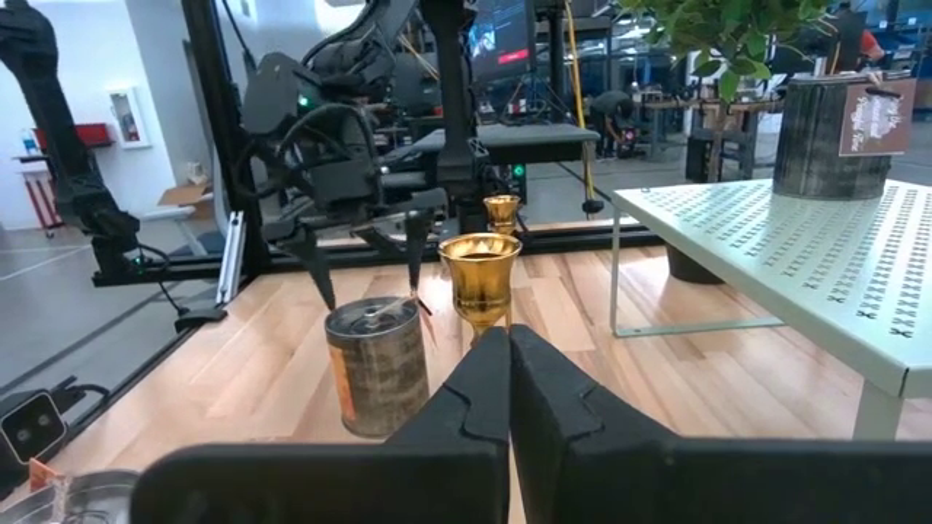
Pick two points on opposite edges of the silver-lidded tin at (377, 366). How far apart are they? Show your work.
Physical size ≈ 7.0 cm
Endpoints: (334, 374), (425, 358)
Size in the image = √((425 − 334)² + (374 − 358)²) = 92 px
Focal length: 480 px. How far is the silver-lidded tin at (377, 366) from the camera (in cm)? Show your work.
Distance = focal length × physical size / size in the image = 480 × 7.0 / 92 = 36.5 cm
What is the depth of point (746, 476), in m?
0.035
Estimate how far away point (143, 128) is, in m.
4.534
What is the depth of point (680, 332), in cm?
49.0
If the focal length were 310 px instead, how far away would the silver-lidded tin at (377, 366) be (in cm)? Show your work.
Distance = focal length × physical size / size in the image = 310 × 7.0 / 92 = 23.6 cm
